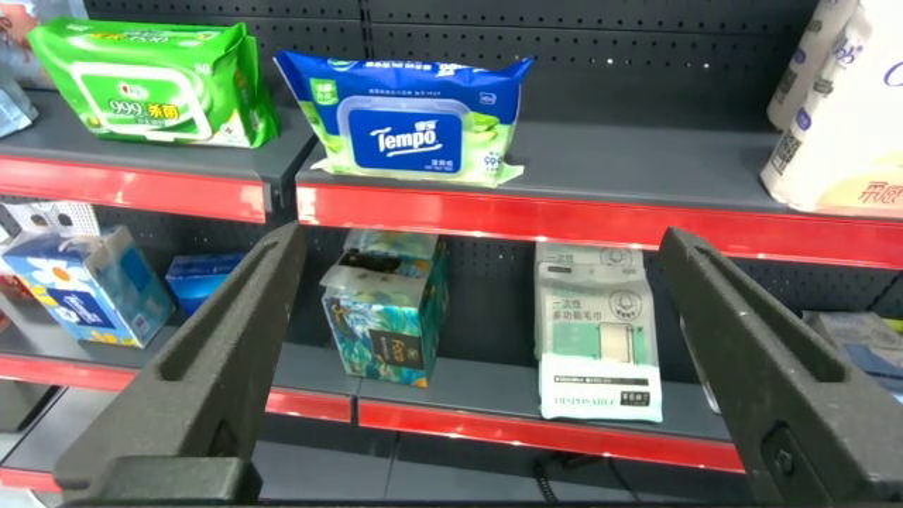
is a 0.3m opening between the fingers wide enough for the teal box at [86, 274]?
Yes

The green wipes pack at [158, 82] needs to end up where the teal box at [86, 274] is; how far left/right, up/down and forward/back should it go by the camera's axes? No need to be exact.
0.25m left, 0.18m down, 0.24m forward

in the frame, does the blue wipes pack at [412, 120] sit left or right of the green wipes pack at [158, 82]?
Right

